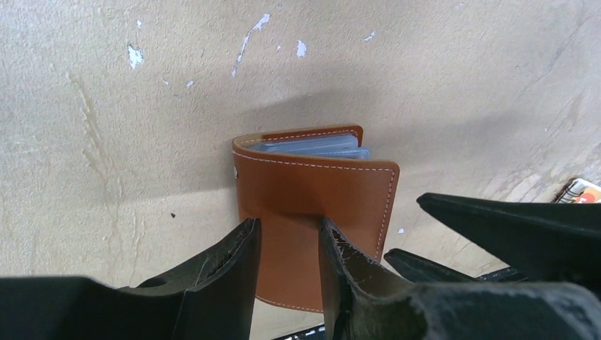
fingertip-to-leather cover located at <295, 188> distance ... 1.9 cm
